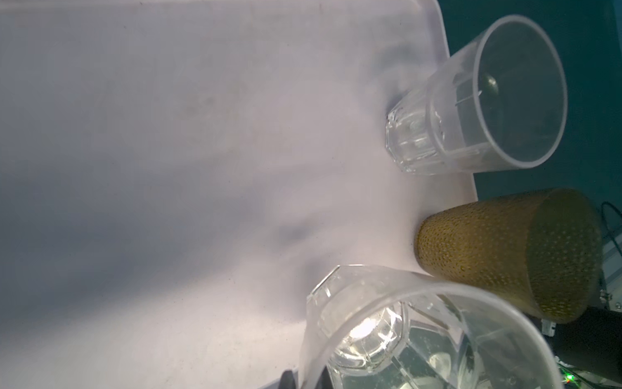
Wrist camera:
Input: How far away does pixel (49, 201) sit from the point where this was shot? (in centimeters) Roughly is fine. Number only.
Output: 15
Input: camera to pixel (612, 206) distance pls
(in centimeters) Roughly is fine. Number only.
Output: 39
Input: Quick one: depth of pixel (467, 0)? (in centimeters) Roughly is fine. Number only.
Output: 30
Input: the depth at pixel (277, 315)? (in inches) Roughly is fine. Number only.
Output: 8
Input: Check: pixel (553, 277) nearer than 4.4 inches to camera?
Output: No
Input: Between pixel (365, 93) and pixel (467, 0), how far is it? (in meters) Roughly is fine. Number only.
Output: 0.16
